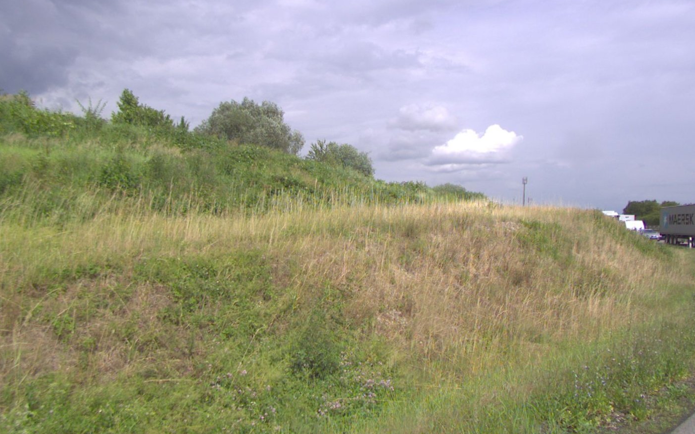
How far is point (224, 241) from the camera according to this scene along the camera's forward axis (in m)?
8.03

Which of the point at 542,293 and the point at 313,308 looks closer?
the point at 313,308

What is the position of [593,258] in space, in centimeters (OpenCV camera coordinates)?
(792, 129, 1620)

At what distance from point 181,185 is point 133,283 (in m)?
8.36

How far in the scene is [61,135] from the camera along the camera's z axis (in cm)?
1762

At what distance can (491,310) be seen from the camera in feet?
28.7

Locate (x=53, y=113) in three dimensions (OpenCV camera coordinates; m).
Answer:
(-10.57, -3.59, 17.49)

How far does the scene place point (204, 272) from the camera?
647 cm

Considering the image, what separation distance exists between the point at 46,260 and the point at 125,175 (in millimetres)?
7813

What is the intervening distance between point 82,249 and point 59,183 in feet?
22.9

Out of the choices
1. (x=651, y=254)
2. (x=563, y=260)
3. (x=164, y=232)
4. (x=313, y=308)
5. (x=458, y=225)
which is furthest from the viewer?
(x=651, y=254)

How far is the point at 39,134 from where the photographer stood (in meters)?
16.2

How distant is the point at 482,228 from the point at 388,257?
5.00 metres

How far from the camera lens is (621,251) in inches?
757

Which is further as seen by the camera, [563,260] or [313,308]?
[563,260]

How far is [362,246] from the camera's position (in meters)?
9.44

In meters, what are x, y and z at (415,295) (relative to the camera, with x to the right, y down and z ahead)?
(1.17, 1.31, 8.56)

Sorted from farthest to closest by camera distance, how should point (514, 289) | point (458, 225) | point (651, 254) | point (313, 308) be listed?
1. point (651, 254)
2. point (458, 225)
3. point (514, 289)
4. point (313, 308)

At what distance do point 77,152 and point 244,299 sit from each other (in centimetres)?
1022

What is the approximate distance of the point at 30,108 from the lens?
1690 centimetres

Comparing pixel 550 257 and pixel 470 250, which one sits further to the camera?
pixel 550 257

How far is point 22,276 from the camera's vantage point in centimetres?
522

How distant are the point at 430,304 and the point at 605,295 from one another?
6626 millimetres
